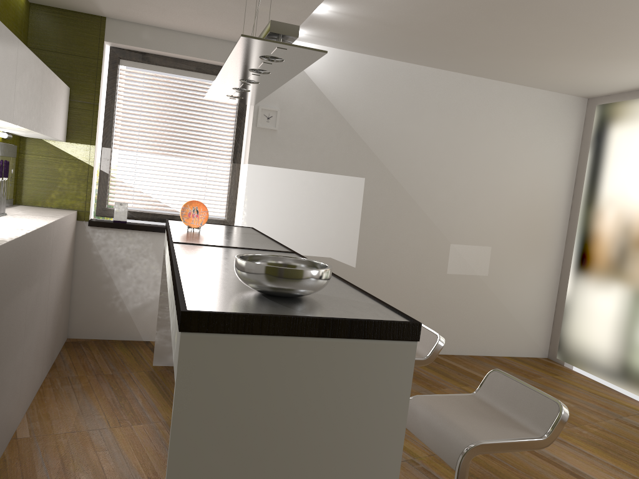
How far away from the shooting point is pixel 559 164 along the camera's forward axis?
5.70m

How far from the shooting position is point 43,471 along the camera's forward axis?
263 centimetres

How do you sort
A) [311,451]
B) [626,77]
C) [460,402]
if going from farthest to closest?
[626,77], [460,402], [311,451]

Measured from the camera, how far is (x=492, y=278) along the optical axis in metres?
5.63

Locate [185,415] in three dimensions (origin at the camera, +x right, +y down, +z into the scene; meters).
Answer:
(-0.34, 0.45, 1.40)

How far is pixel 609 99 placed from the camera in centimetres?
543

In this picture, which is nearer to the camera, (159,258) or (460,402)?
(460,402)

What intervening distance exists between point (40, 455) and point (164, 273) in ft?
5.46

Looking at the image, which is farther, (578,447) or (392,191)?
(392,191)

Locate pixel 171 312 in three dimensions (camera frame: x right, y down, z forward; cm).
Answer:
(-52, 26, 194)

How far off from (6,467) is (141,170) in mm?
2814

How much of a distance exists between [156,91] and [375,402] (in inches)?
159

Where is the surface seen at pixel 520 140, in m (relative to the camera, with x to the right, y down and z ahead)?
(2.01, -1.00, 5.54)

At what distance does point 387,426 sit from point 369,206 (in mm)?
3708

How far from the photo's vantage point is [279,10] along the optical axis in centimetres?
377

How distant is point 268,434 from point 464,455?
2.18 feet

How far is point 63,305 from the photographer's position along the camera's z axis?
4.31 metres

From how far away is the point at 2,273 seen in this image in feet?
7.96

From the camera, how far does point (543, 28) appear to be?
377 cm

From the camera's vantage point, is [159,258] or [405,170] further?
[405,170]

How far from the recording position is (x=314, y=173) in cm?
499

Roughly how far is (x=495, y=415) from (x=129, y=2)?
3.69 meters

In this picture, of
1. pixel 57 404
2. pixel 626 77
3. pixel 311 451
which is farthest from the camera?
pixel 626 77
